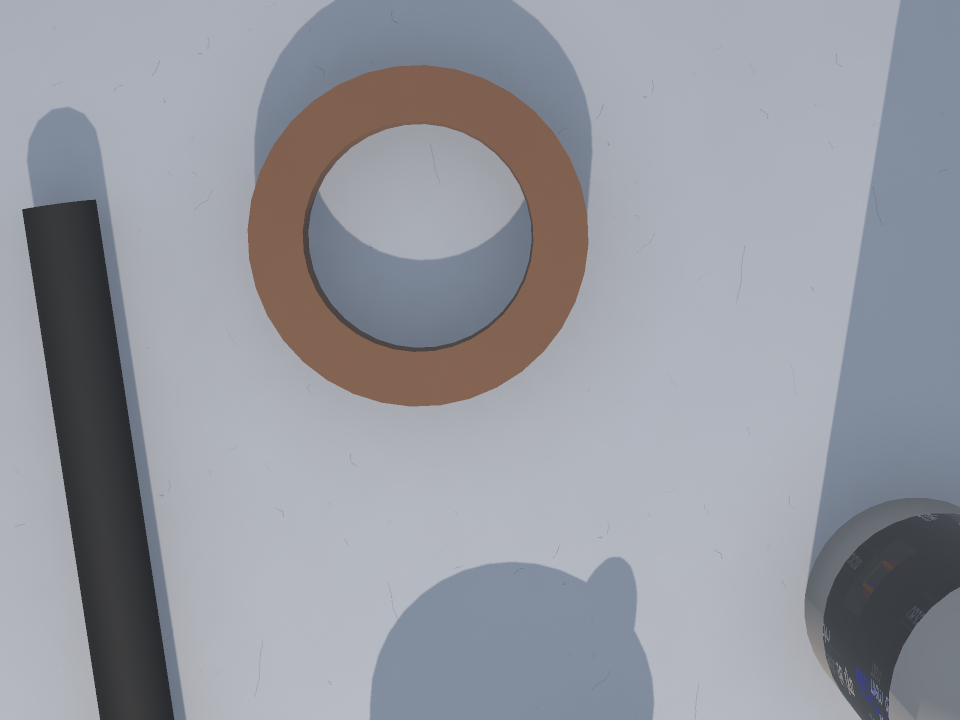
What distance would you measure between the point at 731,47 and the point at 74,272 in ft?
0.763

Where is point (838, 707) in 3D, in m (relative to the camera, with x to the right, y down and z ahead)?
(0.124, 0.120, 0.733)

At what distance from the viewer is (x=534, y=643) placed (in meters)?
0.732

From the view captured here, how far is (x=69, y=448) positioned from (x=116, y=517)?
2.8 cm

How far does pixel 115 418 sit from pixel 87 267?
0.051 meters

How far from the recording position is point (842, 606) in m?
0.666

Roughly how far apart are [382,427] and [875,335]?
17.1cm

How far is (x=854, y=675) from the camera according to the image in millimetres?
634

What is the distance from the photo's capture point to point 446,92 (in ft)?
2.283

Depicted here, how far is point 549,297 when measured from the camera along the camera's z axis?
2.297 ft

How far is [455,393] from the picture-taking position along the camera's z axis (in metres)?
0.702

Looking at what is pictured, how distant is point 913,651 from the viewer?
1.866 feet

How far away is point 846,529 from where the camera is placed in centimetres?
72.0

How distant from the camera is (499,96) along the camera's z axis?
69.6cm

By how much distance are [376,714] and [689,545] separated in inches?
4.83

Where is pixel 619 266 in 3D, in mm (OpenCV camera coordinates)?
(48, -32, 724)

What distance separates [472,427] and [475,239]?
0.211 feet

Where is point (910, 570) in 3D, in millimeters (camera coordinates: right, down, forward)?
(126, 62, 624)
